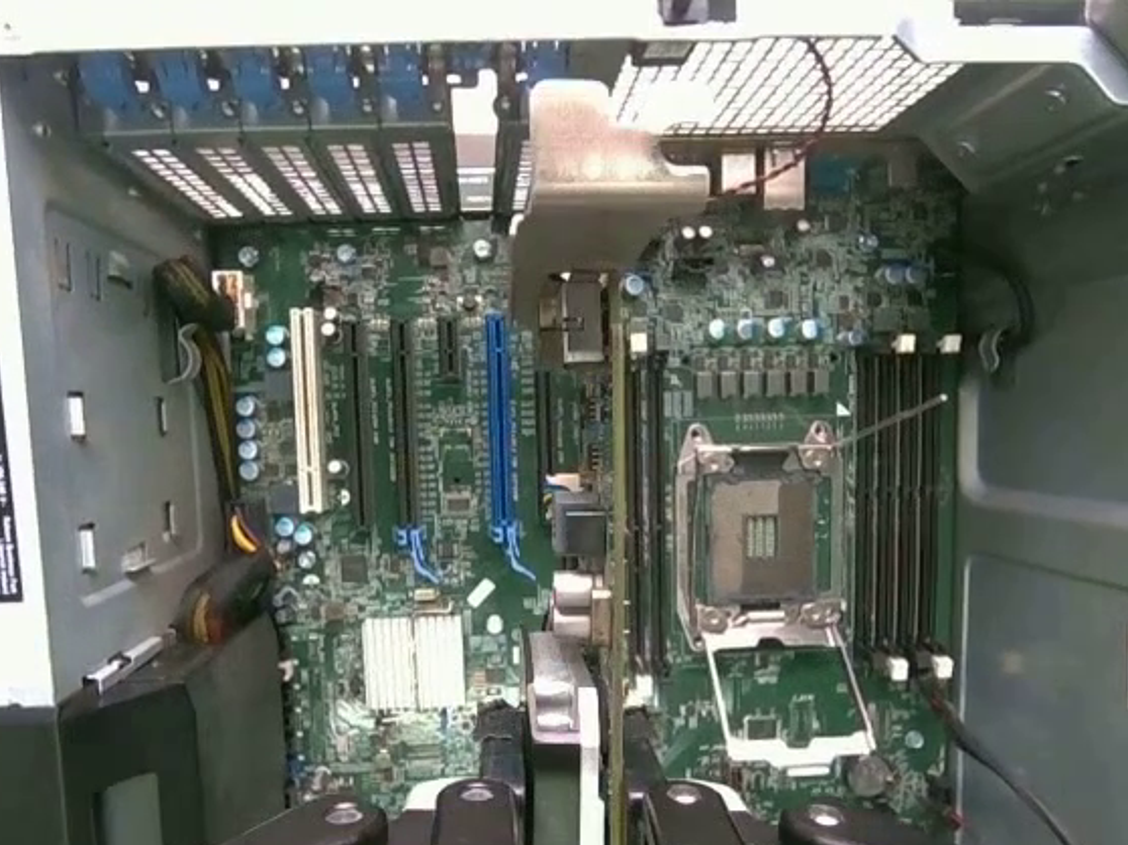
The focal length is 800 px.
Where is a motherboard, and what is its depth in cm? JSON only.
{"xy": [427, 470], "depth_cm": 35.1}
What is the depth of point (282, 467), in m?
0.347
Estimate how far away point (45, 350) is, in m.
0.212
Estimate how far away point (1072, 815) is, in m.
0.297
